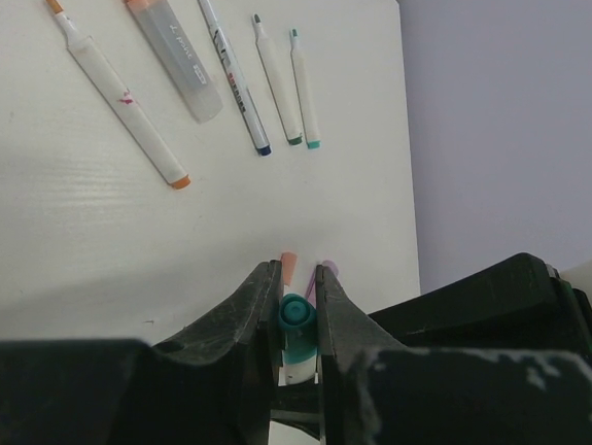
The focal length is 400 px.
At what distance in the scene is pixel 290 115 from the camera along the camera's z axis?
35.9 centimetres

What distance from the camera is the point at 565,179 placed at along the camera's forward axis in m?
0.64

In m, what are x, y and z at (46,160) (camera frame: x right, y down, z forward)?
(-0.114, -0.029, 0.188)

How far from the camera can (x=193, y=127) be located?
0.27 m

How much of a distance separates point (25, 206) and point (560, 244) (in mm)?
734

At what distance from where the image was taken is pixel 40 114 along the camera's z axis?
18.7cm

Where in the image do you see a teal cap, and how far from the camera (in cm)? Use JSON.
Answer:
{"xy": [294, 313], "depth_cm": 12.5}

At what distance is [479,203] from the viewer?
71.6cm

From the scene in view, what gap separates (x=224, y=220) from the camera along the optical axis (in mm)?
291

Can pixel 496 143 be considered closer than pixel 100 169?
No

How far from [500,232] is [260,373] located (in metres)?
0.72

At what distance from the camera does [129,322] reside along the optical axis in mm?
221

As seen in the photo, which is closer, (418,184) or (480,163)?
(480,163)

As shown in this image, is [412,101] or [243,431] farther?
[412,101]

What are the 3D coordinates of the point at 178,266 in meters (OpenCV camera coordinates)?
(-0.072, 0.027, 0.252)

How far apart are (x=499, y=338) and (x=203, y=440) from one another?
0.13 metres

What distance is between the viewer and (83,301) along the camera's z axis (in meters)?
0.20

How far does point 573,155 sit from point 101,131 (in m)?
0.69
